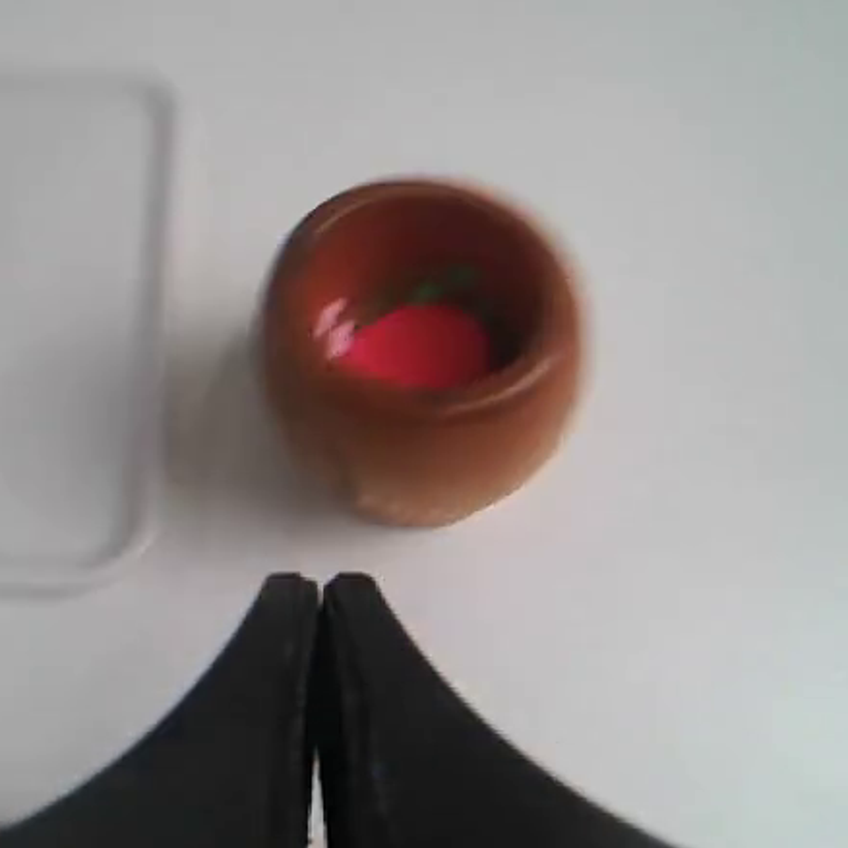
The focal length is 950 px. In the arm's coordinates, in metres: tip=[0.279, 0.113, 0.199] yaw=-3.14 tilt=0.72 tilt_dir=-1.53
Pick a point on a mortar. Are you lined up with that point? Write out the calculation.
Mortar: at (434, 436)
Where the gripper would land if lowered straight down: (311, 753)
Error right in the picture ≈ 0.033 m
Error up in the picture ≈ 0.079 m
Picture right, in the arm's axes = (cos(yaw), sin(yaw)) = (cos(-3.14), sin(-3.14)) = (-1.000, -0.002)
Picture up, in the arm's axes = (-sin(yaw), cos(yaw)) = (0.002, -1.000)
Move = error right * picture right + error up * picture up = 0.033 * (-1.000, -0.002) + 0.079 * (0.002, -1.000) = (-0.033, -0.079) m
Target = tip + move = (0.279, 0.113) + (-0.033, -0.079) = (0.246, 0.034) m
Length of the move = sqrt((-0.033)^2 + (-0.079)^2) = 0.086 m
Lined up (within 0.02 m)? 0.086 >= 0.02, so no
